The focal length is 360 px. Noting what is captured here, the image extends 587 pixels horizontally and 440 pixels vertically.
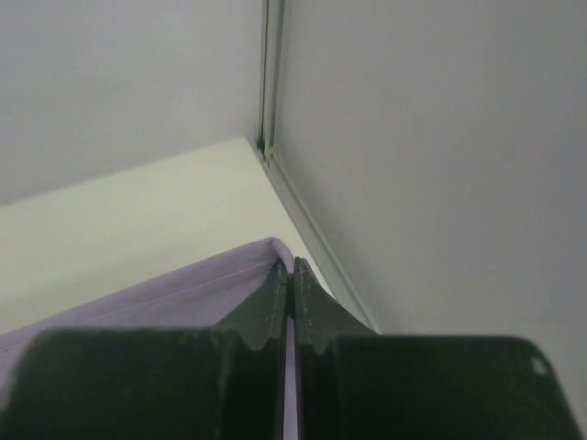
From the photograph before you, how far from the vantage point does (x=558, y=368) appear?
0.969ft

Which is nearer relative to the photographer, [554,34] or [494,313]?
[554,34]

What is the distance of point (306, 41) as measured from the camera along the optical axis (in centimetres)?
47.3

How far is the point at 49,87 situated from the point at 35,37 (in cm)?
6.5

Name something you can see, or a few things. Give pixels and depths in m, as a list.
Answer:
- tabletop [138, 211]: 0.582 m

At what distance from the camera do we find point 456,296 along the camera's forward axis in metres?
0.378

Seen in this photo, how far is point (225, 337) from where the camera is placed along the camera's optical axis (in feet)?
0.111

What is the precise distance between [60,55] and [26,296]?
326 millimetres

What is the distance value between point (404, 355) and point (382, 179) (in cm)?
41.1

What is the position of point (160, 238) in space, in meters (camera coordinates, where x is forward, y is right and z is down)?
(0.562, -0.210, 0.022)

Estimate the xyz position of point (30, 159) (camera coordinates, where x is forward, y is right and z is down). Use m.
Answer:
(0.514, -0.383, -0.096)

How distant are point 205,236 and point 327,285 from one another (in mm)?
210

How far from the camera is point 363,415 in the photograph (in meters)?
0.029

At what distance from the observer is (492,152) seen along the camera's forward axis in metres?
0.283

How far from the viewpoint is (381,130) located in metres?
0.398

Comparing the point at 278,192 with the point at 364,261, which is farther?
the point at 278,192

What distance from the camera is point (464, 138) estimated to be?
302 millimetres
